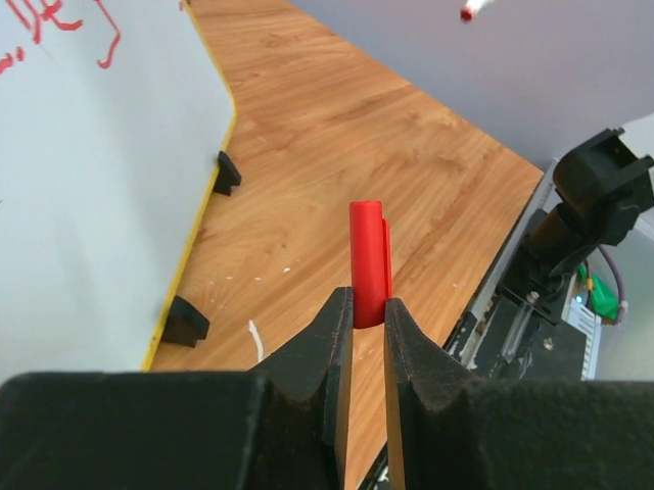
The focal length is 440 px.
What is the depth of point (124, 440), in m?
0.032
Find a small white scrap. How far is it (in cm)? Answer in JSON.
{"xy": [253, 331], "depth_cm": 30.8}
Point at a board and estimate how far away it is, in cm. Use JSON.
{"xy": [82, 104], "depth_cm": 22.8}
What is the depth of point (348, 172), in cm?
48.5
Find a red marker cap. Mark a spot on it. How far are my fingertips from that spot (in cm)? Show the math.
Where the fingertips would meet: pixel (369, 304), depth ≈ 14.9 cm
Red marker cap: pixel (368, 225), depth ≈ 14.2 cm
Ahead = object depth - fingertip depth = 14.2 - 14.9 = -0.7 cm
Right of the fingertips ≈ 0.0 cm
Down from the fingertips ≈ -2.6 cm
Distance = √(ahead² + right² + down²) = √((-0.7)² + 0.0² + (-2.6)²) = 2.7 cm
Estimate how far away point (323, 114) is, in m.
0.548
